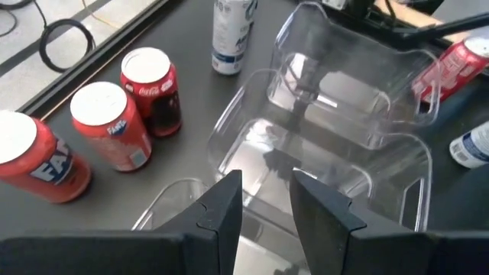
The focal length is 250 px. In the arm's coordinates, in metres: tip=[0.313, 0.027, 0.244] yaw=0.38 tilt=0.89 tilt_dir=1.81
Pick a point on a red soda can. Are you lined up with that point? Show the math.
Red soda can: pixel (43, 169)
Where the gripper would land, going straight down: (224, 250)
Offset right in the image ≈ -0.194 m
Offset up in the image ≈ 0.062 m
Image right, in the arm's axes = (cos(yaw), sin(yaw)) = (cos(0.38), sin(0.38)) = (0.929, 0.371)
Image up, in the arm's axes = (-sin(yaw), cos(yaw)) = (-0.371, 0.929)
Move = offset right · image right + offset up · image up = -0.194 · (0.929, 0.371) + 0.062 · (-0.371, 0.929) = (-0.203, -0.014) m
Target = tip + move = (0.313, 0.027) + (-0.203, -0.014) = (0.110, 0.013) m
Length of the move = √((-0.203)² + (-0.014)²) = 0.203 m
Lined up (within 0.02 m)? 0.203 ≥ 0.02, so no
